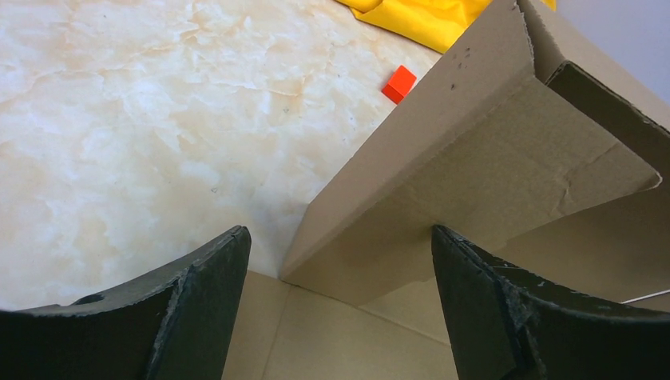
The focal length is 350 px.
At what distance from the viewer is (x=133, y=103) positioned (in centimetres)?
23.0

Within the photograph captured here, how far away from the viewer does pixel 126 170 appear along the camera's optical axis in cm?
20.7

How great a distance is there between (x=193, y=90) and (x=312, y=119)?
0.319 ft

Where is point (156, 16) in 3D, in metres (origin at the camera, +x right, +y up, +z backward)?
(-0.143, 0.138, -0.275)

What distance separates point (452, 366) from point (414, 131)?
19.3cm

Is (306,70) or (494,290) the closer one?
(494,290)

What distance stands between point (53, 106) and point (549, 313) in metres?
0.26

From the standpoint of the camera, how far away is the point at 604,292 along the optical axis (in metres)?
0.20

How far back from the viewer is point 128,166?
8.23 inches

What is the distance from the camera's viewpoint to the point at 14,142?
18.7 cm

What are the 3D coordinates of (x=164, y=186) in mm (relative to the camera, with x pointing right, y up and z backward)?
(-105, 2, -213)

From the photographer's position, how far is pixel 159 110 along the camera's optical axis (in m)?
0.24

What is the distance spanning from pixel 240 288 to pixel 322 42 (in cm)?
30.1

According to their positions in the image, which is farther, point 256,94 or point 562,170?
point 256,94

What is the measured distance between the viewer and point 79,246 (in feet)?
0.58

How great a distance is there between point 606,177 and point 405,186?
6.5cm

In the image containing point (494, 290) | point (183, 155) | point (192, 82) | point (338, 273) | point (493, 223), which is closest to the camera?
point (494, 290)

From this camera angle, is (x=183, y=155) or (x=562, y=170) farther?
(x=183, y=155)

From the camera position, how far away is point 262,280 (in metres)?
0.21

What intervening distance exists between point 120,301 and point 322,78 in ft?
0.97

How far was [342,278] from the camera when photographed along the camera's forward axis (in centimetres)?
20.2

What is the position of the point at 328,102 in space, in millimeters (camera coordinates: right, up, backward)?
(-6, 81, -322)

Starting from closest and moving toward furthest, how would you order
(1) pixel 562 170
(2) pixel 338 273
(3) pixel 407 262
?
(1) pixel 562 170 < (3) pixel 407 262 < (2) pixel 338 273
